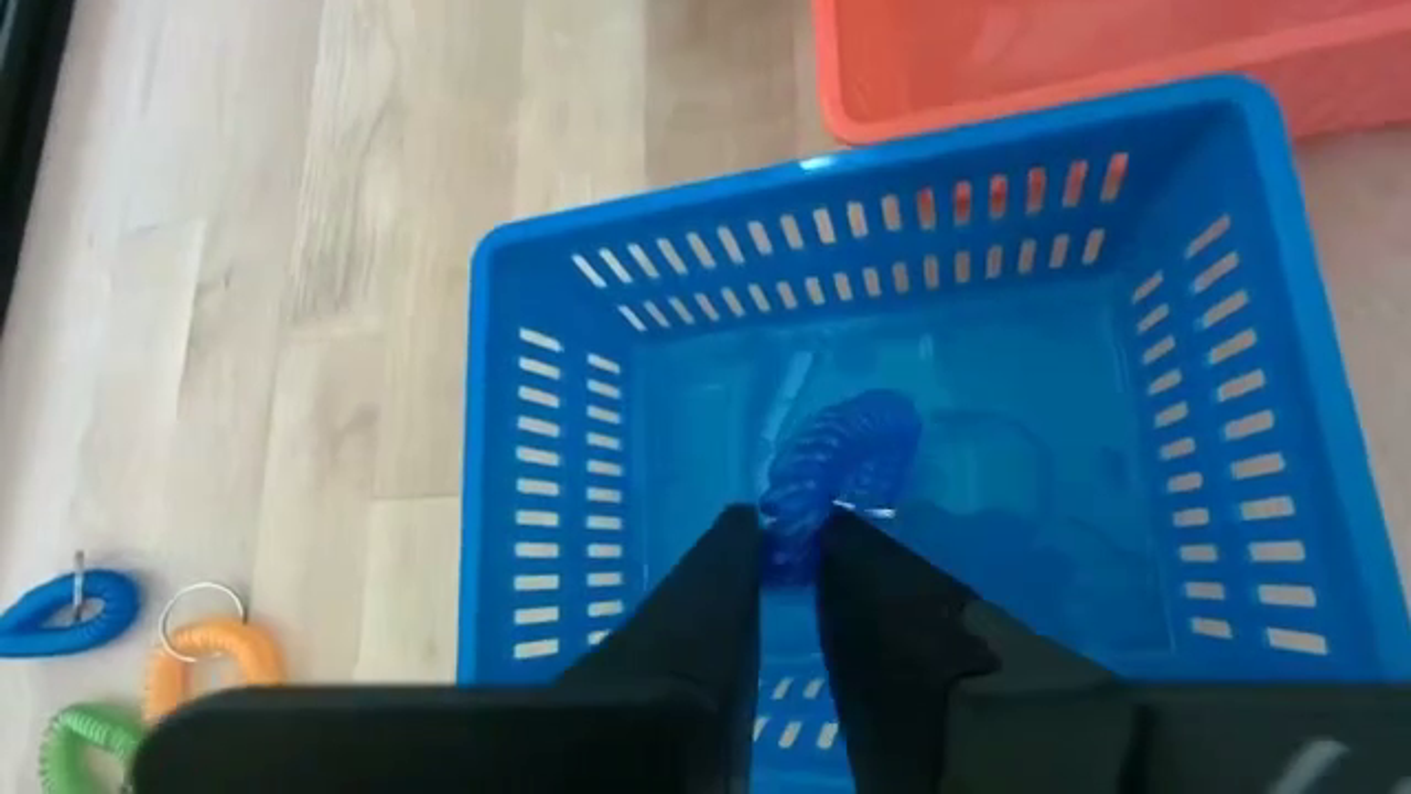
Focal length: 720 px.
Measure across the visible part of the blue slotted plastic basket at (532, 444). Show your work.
Real span ~ 15.3 cm
Opposite edges: (468, 378), (1343, 378)
Apparent span = 1343 - 468 = 875 px
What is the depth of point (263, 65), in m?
0.29
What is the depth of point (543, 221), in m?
0.16
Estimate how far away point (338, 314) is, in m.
0.25
